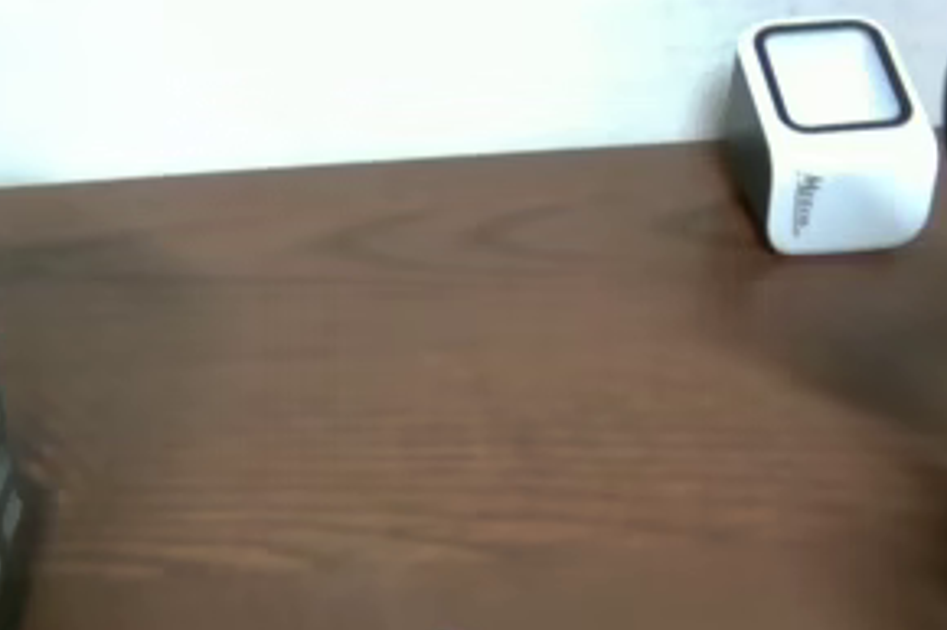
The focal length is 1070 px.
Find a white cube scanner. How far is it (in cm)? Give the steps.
Pixel: (824, 122)
Opposite edges: (831, 21), (831, 252)
Apparent size = 252 - 21 = 231 px
Physical size ≈ 12.9 cm
Depth = focal length × physical size / apparent size = 1070 × 12.9 / 231 = 59.8 cm
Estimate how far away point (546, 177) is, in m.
0.65
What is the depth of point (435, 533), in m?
0.44
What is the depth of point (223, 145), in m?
0.67
